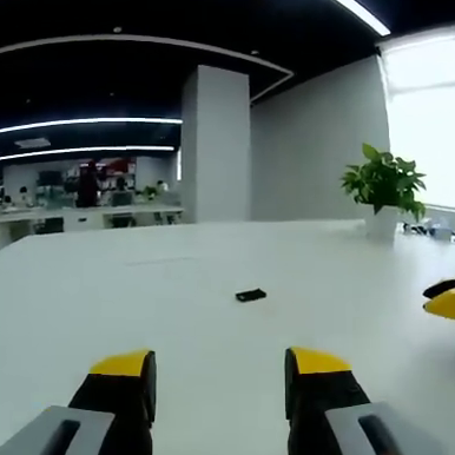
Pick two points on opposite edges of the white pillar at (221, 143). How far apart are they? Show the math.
Physical size: about 88.5 cm
Endpoints: (180, 143), (250, 143)
Size in pixels = 250 - 180 = 70 px
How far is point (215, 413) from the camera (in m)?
0.130
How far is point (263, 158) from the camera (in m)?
3.607
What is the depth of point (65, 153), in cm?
447.8
